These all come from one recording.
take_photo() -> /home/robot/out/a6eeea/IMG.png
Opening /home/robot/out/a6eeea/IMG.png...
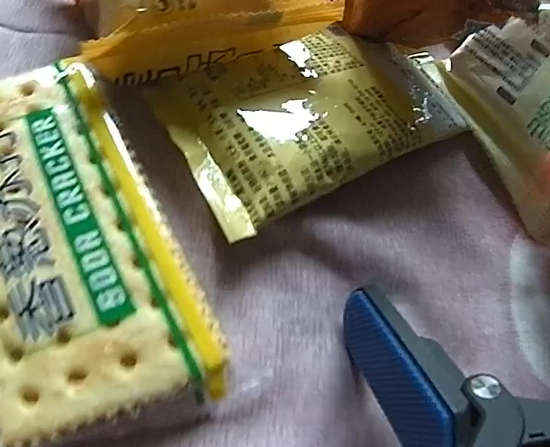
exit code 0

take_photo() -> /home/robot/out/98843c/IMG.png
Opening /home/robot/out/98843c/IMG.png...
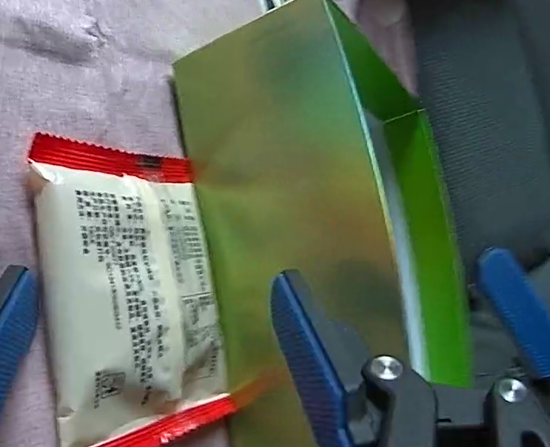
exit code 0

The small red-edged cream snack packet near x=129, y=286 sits 12cm from the camera.
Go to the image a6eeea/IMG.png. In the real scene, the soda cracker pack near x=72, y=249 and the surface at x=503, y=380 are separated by 13cm, point to point.
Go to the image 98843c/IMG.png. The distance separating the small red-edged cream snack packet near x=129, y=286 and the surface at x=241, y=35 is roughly 10cm.
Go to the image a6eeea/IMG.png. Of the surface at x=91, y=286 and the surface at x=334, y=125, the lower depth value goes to the surface at x=91, y=286.
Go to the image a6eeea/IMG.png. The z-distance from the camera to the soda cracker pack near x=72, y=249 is 9cm.
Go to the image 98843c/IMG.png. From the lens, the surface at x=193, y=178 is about 17cm away.
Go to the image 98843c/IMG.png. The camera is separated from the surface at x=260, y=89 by 16cm.
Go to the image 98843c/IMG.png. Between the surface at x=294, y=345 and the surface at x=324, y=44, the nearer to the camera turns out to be the surface at x=294, y=345.
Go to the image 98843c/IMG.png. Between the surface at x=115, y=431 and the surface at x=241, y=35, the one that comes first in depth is the surface at x=115, y=431.
